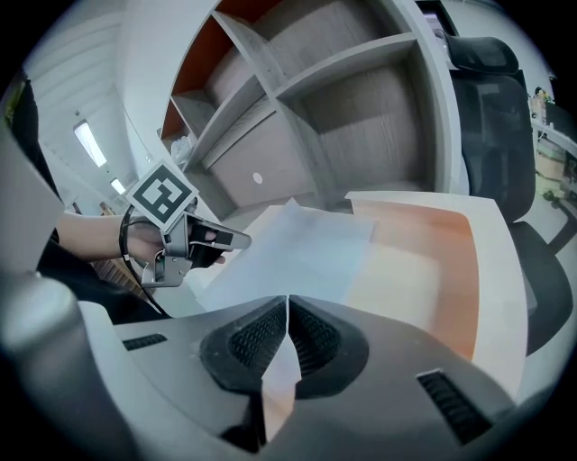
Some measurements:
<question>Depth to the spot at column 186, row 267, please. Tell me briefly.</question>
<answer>The spot at column 186, row 267 sits 6.4 inches from the camera.</answer>
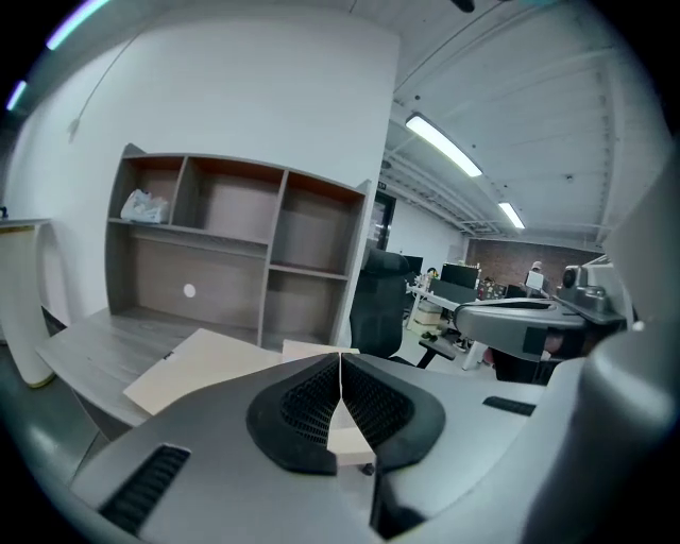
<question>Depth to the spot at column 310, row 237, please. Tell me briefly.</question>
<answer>The spot at column 310, row 237 sits 22.8 inches from the camera.</answer>
